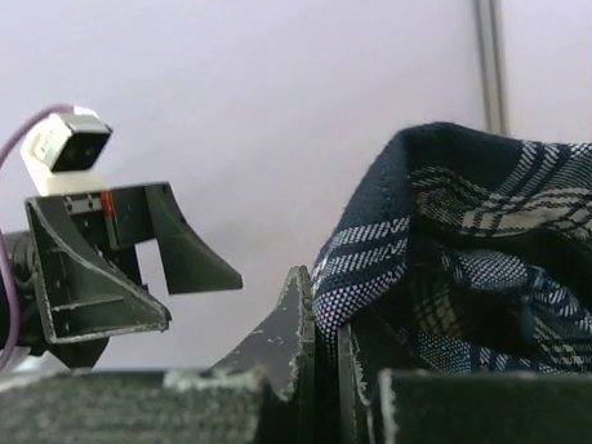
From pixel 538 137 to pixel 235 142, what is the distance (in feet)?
1.595

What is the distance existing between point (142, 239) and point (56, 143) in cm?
10.3

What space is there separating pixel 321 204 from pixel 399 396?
75.9 cm

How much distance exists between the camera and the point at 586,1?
593 millimetres

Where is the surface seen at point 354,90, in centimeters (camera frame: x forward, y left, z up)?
(73.0, -8.5, 19.1)

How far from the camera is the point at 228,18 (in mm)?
618

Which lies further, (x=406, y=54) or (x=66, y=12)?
(x=406, y=54)

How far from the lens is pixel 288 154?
2.408 ft

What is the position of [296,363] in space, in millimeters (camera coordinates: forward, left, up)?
(83, 0, -23)

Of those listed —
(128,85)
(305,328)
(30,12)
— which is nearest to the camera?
(305,328)

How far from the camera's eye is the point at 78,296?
0.352 metres

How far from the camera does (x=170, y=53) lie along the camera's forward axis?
0.611 m

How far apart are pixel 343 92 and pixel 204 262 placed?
0.395 metres

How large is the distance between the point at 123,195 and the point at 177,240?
0.188 feet

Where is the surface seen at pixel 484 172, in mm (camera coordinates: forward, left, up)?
(137, -52, 14)

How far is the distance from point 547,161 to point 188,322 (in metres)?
0.724

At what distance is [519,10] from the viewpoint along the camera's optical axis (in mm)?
697

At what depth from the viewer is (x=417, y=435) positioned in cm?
3.7

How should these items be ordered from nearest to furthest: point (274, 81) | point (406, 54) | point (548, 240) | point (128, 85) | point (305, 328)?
1. point (305, 328)
2. point (548, 240)
3. point (128, 85)
4. point (274, 81)
5. point (406, 54)

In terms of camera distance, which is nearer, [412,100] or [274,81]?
[274,81]

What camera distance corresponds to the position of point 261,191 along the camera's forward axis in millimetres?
744

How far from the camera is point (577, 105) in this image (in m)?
0.685

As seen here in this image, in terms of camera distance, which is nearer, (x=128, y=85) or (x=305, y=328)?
(x=305, y=328)
